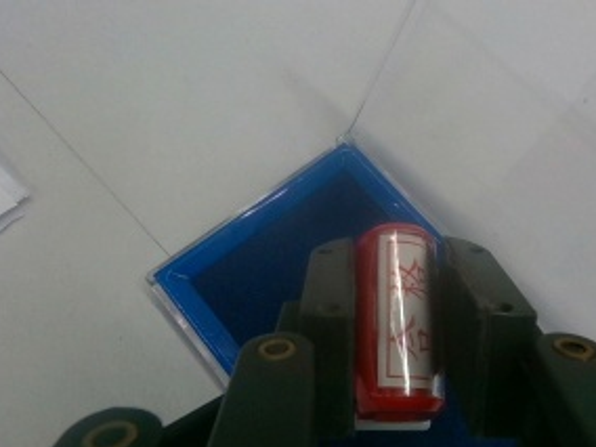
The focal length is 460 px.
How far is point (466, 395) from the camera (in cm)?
7.8
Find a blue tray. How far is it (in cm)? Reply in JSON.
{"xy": [225, 286], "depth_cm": 14.6}
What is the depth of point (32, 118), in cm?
17.9
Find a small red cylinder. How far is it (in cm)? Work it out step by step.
Pixel: (397, 372)
Edge pixels: (398, 223), (398, 420)
Apparent span = 420 − 223 = 197 px
Real span ≈ 3.8 cm
Distance = focal length × real span / apparent span = 460 × 3.8 / 197 = 8.9 cm
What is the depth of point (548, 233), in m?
0.18
